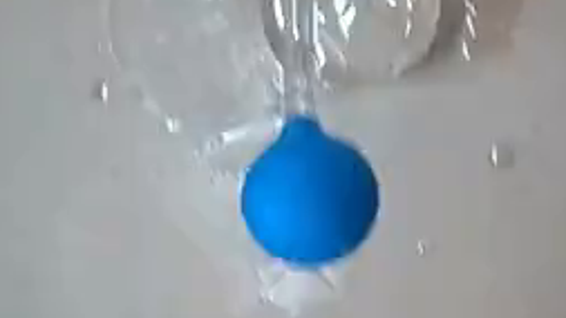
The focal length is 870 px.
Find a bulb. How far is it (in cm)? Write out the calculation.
Location: (309, 193)
Edge pixels: (265, 252), (354, 146)
Size in pixels = √((354 − 265)² + (252 − 146)²) = 138 px
Real size ≈ 3.4 cm
Depth = focal length × real size / size in pixels = 870 × 3.4 / 138 = 21.4 cm
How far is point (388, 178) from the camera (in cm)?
42.3
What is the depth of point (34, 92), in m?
0.523
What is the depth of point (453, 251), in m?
0.413
